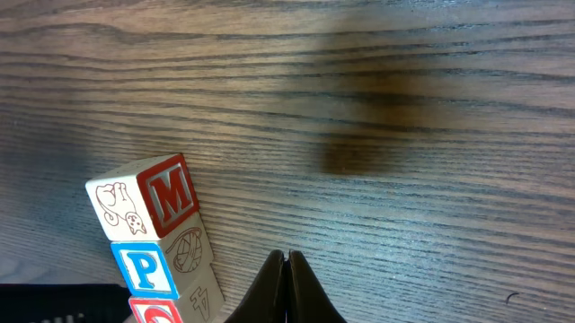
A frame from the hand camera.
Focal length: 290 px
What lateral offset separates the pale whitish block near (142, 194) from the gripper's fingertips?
5.7 cm to the left.
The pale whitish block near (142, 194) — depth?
11.6 cm.
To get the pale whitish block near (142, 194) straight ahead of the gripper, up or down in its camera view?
Up.
